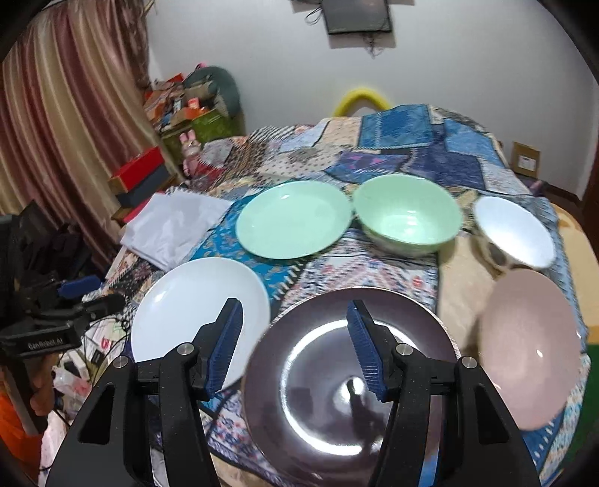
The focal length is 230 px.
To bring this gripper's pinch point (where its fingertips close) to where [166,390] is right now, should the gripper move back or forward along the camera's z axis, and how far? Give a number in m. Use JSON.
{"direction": "back", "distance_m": 0.076}

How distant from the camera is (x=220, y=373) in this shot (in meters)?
0.07

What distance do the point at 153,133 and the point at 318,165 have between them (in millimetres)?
1492

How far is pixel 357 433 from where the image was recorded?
0.14 metres

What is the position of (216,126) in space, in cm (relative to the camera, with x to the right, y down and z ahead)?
(-54.4, -87.8, 143.3)

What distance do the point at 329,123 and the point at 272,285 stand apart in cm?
74.9

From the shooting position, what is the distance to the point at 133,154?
4.309 ft

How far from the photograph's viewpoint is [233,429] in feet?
0.52

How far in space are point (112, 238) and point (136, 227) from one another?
35.77 inches

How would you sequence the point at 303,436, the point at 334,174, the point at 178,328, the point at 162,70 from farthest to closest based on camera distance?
the point at 162,70, the point at 334,174, the point at 178,328, the point at 303,436

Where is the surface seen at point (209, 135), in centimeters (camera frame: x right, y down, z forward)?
(-58.2, -78.6, 140.0)

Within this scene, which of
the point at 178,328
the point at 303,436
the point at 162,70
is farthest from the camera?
the point at 162,70

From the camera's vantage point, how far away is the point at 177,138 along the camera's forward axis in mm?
1363

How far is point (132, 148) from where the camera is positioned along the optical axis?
128.8cm

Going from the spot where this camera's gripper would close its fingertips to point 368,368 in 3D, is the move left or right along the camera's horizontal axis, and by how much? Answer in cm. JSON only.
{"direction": "right", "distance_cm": 2.9}

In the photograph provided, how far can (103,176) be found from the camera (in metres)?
1.12

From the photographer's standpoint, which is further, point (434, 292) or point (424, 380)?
point (434, 292)

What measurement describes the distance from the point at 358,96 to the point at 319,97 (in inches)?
10.51

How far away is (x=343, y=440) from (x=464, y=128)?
826mm

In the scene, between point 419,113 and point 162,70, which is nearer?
point 419,113

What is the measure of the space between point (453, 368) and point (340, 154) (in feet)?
2.04

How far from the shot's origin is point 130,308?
1.686 ft

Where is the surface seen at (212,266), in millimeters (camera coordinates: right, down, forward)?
(-114, 24, 315)

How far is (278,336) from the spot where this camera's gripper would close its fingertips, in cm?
10.0

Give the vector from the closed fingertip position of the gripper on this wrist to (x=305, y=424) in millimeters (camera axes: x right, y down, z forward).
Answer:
(10, 114, 29)

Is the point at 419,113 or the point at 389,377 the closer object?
the point at 389,377

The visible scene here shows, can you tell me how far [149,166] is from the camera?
2.912 feet
